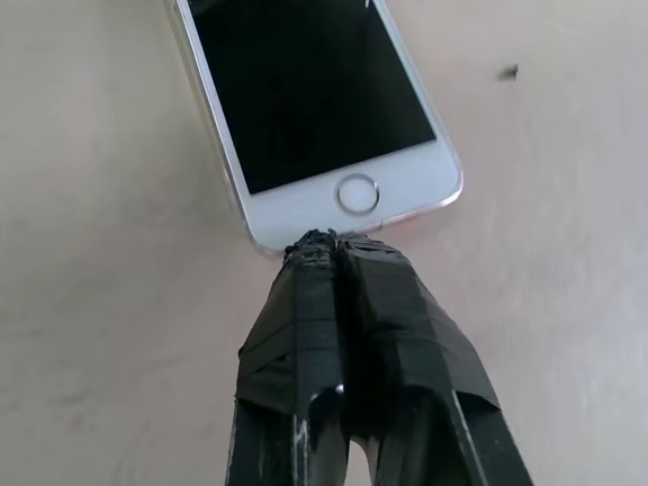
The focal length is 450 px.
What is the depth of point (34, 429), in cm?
10.9
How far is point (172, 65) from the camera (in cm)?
13.4
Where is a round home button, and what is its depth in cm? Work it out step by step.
Location: (357, 192)
Edges: (343, 179), (372, 209)
Apparent size = √((372 − 343)² + (209 − 179)²) = 42 px
True size ≈ 1.1 cm
Depth = focal length × true size ÷ apparent size = 450 × 1.1 ÷ 42 = 11.8 cm
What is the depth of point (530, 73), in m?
0.14
